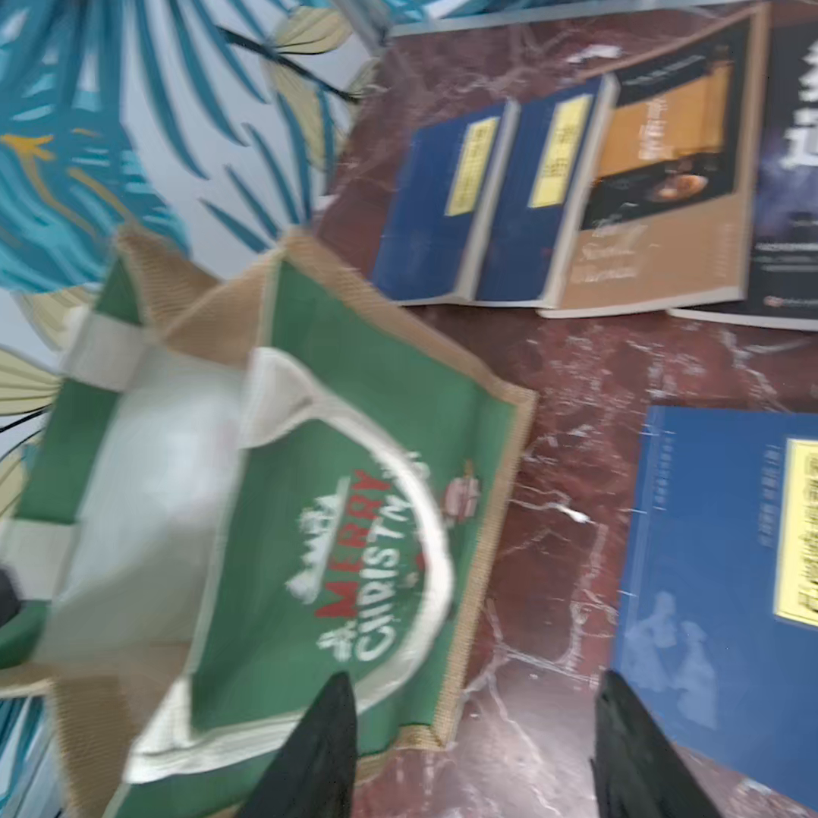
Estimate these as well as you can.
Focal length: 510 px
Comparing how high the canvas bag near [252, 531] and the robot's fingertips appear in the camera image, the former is higher.
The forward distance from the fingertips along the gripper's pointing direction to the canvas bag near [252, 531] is 4.2 inches.
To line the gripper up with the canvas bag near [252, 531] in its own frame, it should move 3.6 inches to the left and 2.0 inches down.
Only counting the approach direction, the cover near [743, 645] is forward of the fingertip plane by 5.5 inches.
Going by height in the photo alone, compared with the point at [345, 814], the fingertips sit higher.
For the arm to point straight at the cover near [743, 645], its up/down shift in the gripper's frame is 6.0 inches down.
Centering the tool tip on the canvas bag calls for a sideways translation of 3.6 inches to the left.
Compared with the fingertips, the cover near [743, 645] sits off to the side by 6.0 inches to the right.
